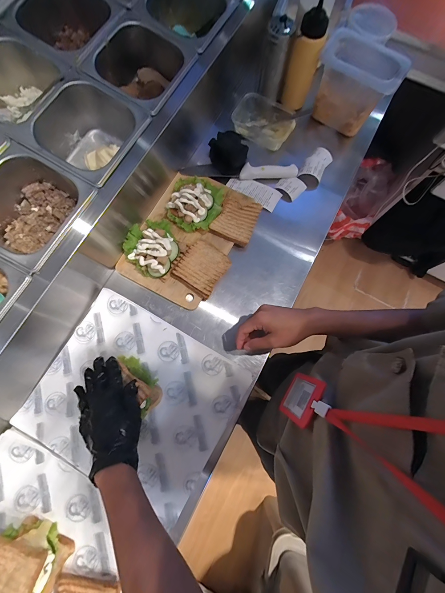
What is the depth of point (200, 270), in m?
0.543
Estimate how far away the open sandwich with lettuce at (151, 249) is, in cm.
54.5
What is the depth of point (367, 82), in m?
0.538
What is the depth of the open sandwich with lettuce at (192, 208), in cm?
57.1
